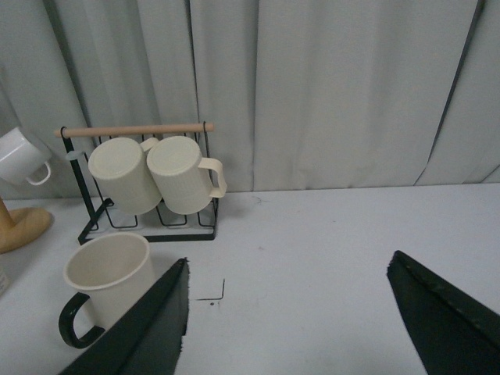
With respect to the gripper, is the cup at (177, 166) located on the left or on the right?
My answer: left.
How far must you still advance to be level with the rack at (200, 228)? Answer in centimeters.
Still 34.9 cm.
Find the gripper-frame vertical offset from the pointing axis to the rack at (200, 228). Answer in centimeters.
Move 24.9 cm down.
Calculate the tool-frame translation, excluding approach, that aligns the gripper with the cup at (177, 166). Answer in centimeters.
You'd move 10.5 cm left and 10.8 cm down.
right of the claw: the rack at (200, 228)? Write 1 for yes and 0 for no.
0
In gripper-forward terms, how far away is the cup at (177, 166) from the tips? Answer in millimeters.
Approximately 298 mm.
